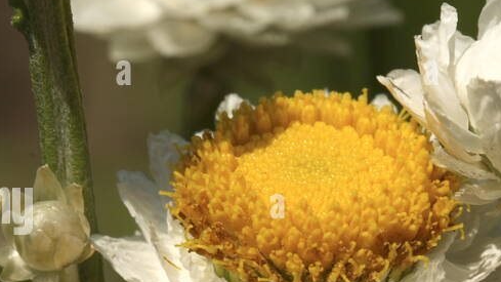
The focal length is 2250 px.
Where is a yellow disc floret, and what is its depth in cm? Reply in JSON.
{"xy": [312, 196], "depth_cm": 9.5}
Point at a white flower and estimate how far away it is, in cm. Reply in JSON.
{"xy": [307, 274], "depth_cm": 9.6}
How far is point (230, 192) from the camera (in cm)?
9.6
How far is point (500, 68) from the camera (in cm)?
9.0
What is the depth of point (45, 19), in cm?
9.5
